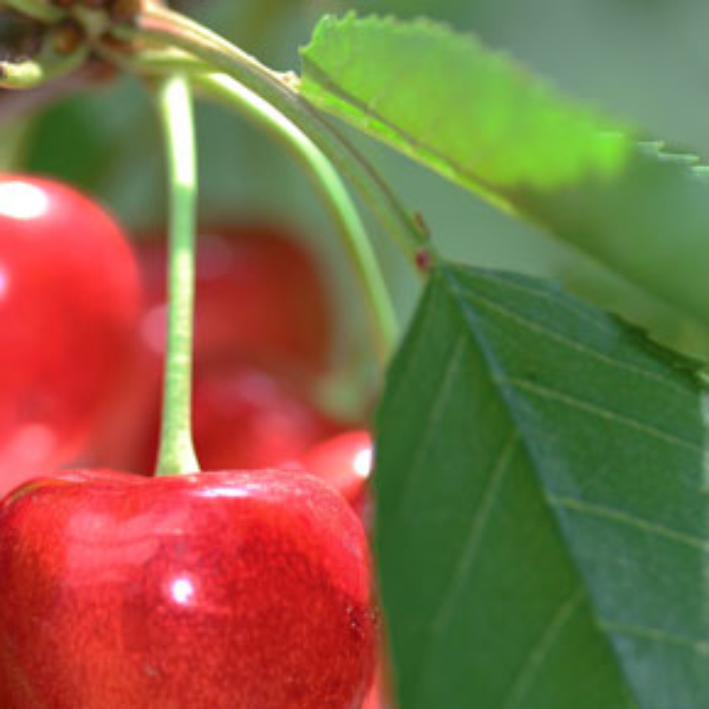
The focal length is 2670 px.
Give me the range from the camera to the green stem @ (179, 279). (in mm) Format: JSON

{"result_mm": 177}

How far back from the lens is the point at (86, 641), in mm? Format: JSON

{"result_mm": 157}

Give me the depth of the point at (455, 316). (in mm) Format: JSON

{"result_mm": 158}

